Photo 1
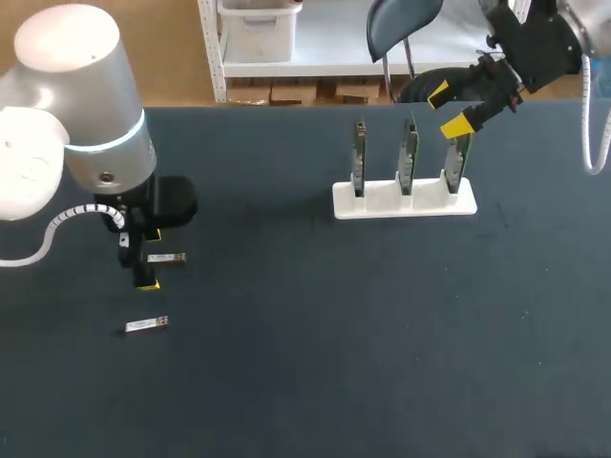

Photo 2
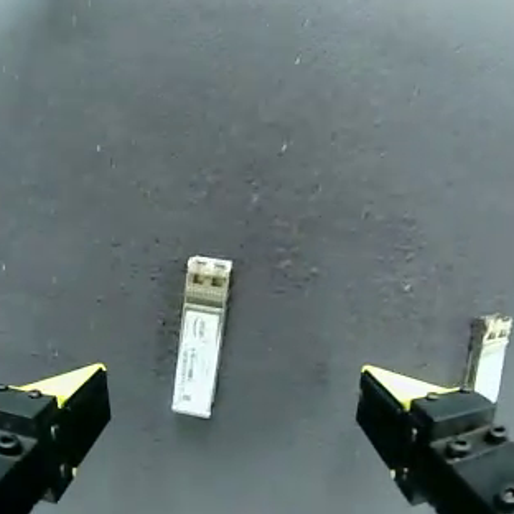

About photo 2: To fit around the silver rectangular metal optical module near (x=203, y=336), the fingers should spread 13 mm.
